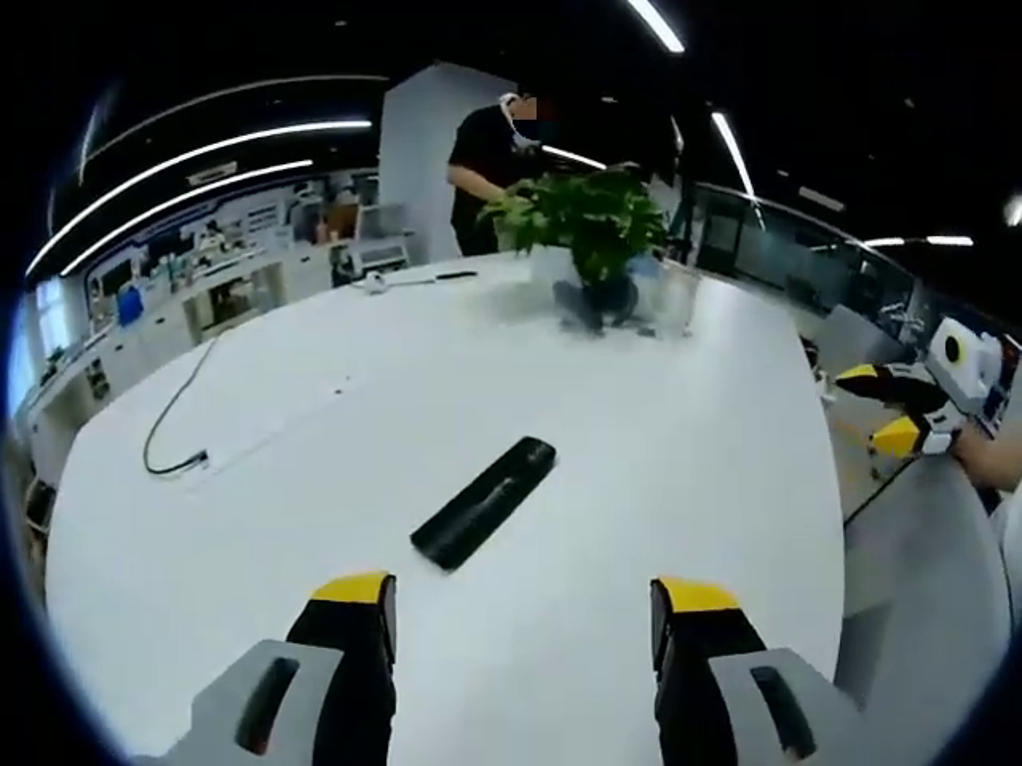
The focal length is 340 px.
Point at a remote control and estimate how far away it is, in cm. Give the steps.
Position in the image: (484, 498)
Edge pixels: (469, 483), (505, 519)
Span in the image = √((505 − 469)² + (519 − 483)²) = 51 px
Physical span ≈ 4.1 cm
Depth = focal length × physical span / span in the image = 340 × 4.1 / 51 = 27.3 cm
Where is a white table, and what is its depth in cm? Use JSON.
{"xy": [673, 431], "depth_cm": 36.2}
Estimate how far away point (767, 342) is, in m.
0.67
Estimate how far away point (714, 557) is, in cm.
22.8
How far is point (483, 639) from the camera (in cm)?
17.7
